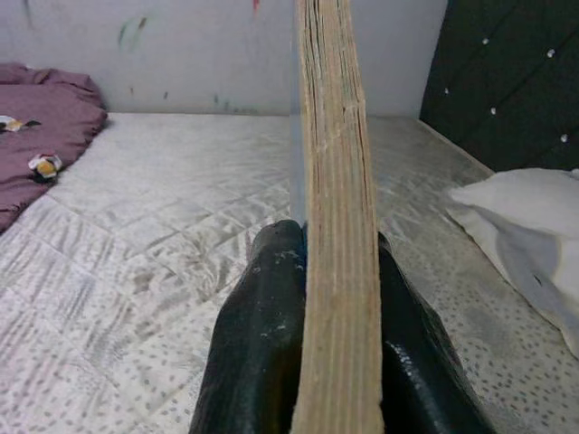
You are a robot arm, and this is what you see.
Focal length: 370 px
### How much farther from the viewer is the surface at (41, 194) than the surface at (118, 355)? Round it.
The surface at (41, 194) is 13 inches farther back.

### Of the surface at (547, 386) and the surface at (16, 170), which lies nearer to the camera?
I'd say the surface at (547, 386).

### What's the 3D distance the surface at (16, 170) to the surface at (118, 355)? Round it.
Close to 24 inches.

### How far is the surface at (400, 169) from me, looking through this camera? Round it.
That's 42 inches.

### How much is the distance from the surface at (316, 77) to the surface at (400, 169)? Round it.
Around 41 inches, point to point.

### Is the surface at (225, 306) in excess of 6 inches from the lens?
nope

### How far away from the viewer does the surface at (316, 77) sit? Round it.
The surface at (316, 77) sits about 3 inches away.

